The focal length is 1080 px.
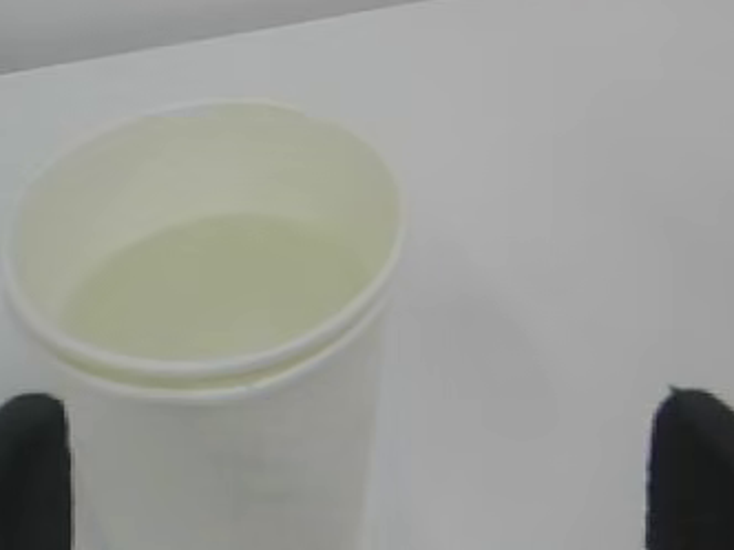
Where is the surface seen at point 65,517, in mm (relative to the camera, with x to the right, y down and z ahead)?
(-32, 26, 119)

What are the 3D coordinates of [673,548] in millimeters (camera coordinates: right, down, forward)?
(31, 28, 115)

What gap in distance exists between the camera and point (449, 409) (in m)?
0.270

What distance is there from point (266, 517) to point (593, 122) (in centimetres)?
22.6

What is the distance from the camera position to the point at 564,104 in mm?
381

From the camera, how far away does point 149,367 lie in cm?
15.7

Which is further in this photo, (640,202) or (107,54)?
(107,54)

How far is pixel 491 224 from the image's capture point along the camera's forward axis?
1.077 ft

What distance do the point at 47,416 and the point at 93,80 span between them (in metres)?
0.304

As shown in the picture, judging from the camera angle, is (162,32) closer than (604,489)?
No

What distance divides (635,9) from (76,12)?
224 mm

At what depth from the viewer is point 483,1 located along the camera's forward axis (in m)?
0.447

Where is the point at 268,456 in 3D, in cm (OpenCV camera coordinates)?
(-1.6, 2.9, 17.7)

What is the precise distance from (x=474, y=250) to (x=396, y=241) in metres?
0.142

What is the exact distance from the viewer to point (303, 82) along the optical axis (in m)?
0.394

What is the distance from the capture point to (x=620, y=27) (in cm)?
42.7

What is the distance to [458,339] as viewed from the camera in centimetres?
29.0

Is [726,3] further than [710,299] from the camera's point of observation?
Yes

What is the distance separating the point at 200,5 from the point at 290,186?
24.3 centimetres

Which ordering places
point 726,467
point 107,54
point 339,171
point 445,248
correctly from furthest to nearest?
point 107,54, point 445,248, point 339,171, point 726,467

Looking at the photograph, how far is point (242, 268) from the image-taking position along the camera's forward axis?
218 mm

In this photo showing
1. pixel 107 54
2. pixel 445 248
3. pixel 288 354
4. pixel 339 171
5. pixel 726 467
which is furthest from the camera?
pixel 107 54

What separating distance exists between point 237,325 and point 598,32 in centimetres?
26.5
